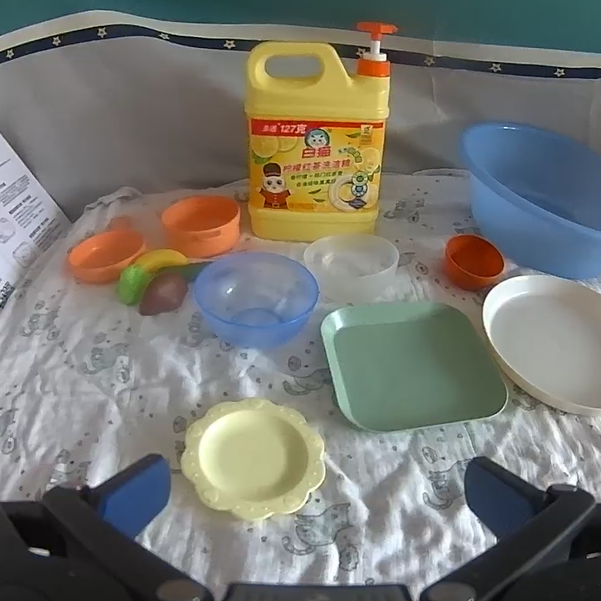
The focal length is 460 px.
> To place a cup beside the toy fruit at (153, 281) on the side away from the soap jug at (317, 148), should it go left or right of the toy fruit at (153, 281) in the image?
left
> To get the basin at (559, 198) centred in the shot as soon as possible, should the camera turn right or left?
right
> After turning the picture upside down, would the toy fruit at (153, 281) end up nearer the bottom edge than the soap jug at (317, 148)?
no
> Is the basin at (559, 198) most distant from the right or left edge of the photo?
left
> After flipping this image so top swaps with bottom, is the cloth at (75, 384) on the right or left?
left
